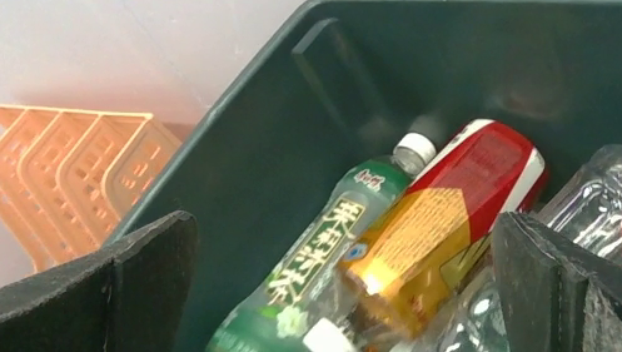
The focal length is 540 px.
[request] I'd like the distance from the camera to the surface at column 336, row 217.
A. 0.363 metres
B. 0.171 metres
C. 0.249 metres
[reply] A
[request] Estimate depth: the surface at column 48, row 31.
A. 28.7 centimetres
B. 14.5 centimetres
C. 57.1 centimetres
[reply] C
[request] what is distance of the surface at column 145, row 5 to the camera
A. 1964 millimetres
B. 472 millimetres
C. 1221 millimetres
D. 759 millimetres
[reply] B
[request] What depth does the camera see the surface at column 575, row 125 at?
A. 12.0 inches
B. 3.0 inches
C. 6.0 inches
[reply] A
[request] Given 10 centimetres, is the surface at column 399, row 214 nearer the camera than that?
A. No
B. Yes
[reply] A
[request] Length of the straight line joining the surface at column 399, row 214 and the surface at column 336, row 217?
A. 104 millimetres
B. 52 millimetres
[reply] B
